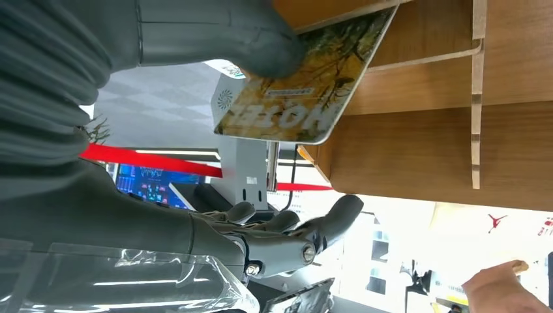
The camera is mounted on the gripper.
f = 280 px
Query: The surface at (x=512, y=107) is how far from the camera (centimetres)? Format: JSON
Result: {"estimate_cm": 18.5}
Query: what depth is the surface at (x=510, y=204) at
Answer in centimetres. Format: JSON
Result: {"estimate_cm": 17.1}
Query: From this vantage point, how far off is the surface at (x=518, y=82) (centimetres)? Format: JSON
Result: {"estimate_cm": 16.7}
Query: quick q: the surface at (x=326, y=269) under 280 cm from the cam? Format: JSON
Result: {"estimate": false}
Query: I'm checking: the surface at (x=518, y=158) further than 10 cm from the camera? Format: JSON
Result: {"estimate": true}
